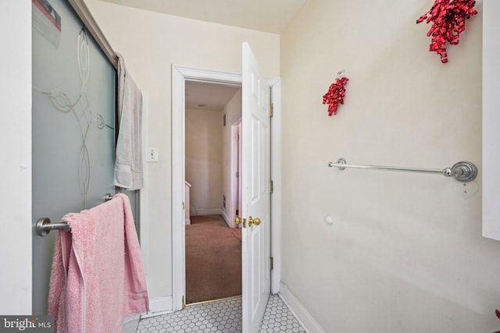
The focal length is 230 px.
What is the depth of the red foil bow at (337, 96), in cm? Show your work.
Endpoints: (348, 77), (327, 111)
Actual span ≈ 22.2 cm
Span in pixels = √((348 − 327)² + (111 − 77)²) = 40 px
Distance = focal length × actual span / span in pixels = 230 × 22.2 / 40 = 127.7 cm
